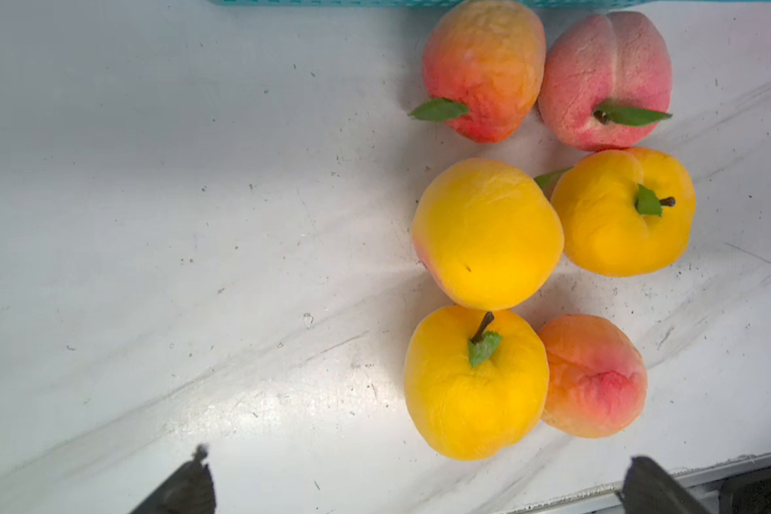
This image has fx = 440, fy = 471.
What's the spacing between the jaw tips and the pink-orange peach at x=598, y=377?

Roughly 177 mm.

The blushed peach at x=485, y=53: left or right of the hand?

right

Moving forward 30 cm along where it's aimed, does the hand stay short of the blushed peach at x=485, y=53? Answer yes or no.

no

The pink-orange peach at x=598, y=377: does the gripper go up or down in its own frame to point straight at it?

Down.

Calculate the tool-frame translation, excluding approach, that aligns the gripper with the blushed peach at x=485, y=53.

39 mm to the right, 62 mm up.

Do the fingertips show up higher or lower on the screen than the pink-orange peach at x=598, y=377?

Lower.

